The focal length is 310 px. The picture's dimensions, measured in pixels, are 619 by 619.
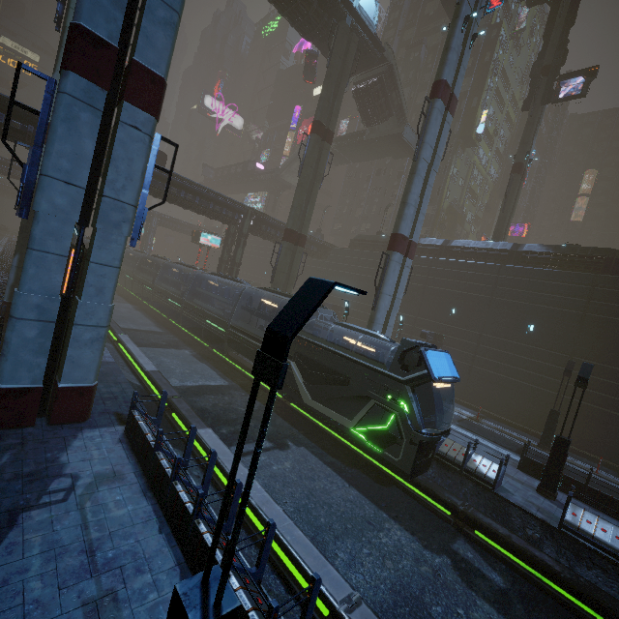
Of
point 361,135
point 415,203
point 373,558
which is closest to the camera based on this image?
point 373,558

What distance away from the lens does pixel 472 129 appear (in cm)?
4097

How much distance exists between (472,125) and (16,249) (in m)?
49.2

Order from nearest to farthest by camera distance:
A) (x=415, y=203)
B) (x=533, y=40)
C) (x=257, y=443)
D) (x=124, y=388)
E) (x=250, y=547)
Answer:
1. (x=257, y=443)
2. (x=250, y=547)
3. (x=124, y=388)
4. (x=415, y=203)
5. (x=533, y=40)

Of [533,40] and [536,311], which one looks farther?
[533,40]

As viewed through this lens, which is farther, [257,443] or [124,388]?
[124,388]

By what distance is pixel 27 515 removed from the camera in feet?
19.4

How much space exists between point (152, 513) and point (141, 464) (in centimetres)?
165

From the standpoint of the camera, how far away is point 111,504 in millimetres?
6664

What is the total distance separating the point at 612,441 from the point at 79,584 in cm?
2802

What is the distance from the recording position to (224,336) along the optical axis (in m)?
21.2

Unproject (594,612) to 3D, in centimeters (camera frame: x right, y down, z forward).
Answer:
(766, 816, 833)

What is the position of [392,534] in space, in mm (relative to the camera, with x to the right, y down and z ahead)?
(2570, 6987, 9617)

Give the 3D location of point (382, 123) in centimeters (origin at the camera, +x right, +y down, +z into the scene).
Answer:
(855, -2181, 3625)

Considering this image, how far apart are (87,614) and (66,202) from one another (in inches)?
332

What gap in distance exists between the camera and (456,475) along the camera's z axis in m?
12.7

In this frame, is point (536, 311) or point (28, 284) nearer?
point (28, 284)

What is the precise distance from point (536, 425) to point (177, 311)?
98.8 ft

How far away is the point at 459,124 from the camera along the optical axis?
42.3 metres

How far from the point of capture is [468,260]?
28.2 m

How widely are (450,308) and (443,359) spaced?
706 inches

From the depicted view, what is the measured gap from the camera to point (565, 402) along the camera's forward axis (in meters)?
21.8

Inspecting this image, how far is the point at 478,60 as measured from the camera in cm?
4178
